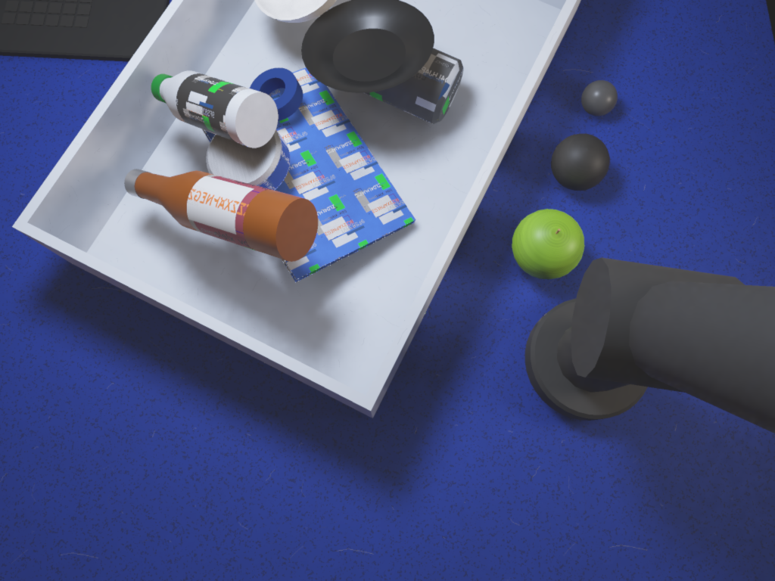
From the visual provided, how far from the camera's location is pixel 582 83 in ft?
2.604

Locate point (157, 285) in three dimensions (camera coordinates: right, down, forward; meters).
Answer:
(-0.268, -0.006, 0.716)

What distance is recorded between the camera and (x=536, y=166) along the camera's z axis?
2.502 feet

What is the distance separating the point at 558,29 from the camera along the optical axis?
0.674 metres

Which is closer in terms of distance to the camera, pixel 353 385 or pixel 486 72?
pixel 353 385

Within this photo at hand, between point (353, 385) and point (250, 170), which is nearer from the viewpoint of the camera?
point (250, 170)

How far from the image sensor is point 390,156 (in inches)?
29.96

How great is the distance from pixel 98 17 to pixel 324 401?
580 millimetres

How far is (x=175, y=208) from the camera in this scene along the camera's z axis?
23.89 inches

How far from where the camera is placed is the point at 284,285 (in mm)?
717

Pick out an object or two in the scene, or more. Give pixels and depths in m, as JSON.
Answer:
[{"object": "plate", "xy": [367, 45], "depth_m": 0.699}]

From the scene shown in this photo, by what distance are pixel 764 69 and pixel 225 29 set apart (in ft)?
2.302

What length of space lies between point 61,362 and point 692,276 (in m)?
0.653

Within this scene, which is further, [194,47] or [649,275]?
[194,47]

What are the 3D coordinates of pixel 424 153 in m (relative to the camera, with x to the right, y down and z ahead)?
(0.047, -0.170, 0.763)

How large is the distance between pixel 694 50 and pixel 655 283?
0.494 m

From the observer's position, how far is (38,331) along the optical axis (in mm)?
704

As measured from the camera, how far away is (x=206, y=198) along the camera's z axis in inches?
23.01
